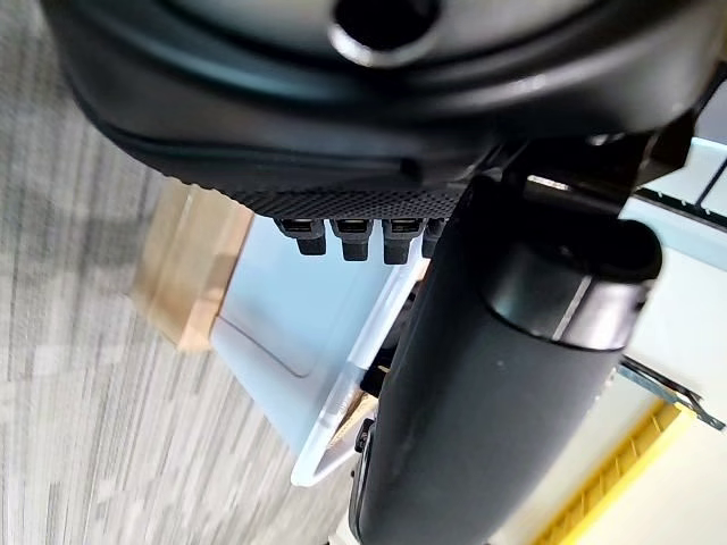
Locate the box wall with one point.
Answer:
[284,342]

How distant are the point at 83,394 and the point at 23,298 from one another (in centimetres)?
25.8

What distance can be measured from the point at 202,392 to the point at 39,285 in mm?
506

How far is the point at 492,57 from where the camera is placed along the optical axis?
41 millimetres

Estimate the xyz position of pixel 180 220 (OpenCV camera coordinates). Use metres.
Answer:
(-0.329, -0.107, 0.566)

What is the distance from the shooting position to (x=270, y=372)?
0.482 metres

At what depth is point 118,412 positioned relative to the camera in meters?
0.767

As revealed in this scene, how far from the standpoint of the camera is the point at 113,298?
62.5cm

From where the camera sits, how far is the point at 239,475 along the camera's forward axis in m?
1.333

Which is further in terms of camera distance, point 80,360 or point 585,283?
point 80,360

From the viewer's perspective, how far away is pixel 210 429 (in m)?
1.055

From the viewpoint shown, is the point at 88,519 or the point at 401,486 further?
the point at 88,519

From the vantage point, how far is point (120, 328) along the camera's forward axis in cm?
66.8

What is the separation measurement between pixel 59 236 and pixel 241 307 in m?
0.293

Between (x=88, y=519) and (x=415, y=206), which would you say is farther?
(x=88, y=519)

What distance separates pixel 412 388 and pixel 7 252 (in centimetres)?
67.4

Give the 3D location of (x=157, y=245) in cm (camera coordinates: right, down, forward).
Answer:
(-38.4, -6.9, 59.5)

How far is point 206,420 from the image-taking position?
3.314ft
